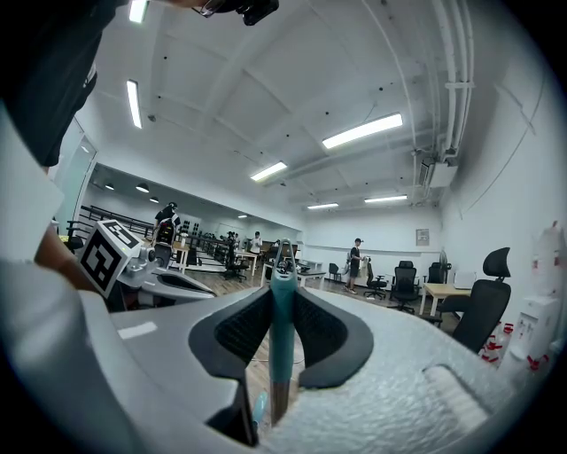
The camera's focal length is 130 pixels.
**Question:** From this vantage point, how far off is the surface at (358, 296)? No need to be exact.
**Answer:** Depth: 132in.

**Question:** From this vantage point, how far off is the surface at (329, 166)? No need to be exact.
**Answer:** Depth: 125in.

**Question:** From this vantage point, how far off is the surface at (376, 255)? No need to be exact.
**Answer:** Depth: 169in.

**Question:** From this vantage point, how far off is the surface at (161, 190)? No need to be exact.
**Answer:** Depth: 166in.

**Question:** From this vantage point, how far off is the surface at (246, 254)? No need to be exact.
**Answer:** Depth: 171in.

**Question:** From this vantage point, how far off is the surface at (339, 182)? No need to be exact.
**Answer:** Depth: 161in.

